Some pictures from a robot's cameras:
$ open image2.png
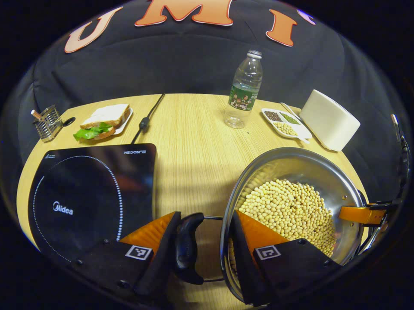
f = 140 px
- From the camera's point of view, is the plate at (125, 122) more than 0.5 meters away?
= no
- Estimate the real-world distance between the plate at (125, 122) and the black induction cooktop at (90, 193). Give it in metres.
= 0.224
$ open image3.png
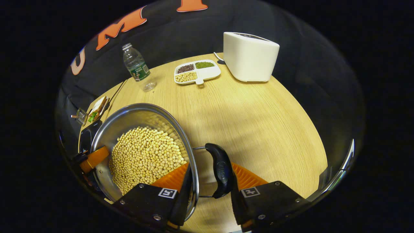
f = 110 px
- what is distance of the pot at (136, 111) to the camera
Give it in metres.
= 0.166
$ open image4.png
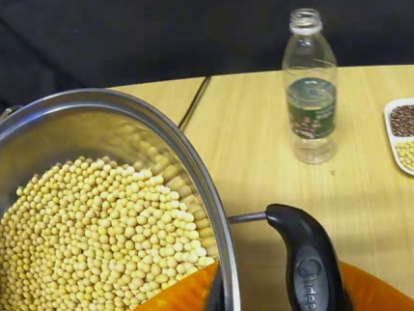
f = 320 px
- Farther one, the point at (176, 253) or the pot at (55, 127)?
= pot at (55, 127)
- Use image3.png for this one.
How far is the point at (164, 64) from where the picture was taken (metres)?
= 0.395
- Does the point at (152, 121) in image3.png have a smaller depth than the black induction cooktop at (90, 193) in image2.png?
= no
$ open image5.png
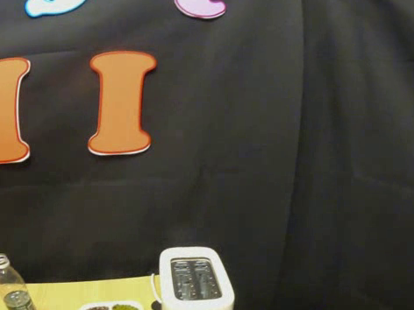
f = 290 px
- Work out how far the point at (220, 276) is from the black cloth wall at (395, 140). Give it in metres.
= 0.544
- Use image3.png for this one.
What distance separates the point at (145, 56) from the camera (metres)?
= 0.351
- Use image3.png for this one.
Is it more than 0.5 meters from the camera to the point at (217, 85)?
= no
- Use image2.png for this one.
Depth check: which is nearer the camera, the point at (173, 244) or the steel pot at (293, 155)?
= point at (173, 244)
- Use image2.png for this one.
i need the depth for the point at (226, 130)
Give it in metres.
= 0.311
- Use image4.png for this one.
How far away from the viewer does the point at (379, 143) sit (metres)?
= 0.356
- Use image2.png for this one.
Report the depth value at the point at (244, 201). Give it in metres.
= 0.179
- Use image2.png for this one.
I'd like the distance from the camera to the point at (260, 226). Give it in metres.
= 0.105
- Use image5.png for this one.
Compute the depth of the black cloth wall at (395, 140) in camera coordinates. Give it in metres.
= 0.577
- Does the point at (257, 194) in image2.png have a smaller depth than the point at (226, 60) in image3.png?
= yes
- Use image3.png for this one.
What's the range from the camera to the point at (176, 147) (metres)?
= 0.169
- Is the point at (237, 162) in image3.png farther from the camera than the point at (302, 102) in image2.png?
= no
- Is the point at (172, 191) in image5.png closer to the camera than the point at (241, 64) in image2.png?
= no
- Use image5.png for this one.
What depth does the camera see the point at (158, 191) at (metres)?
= 0.684
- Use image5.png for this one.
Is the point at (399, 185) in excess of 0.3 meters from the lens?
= yes
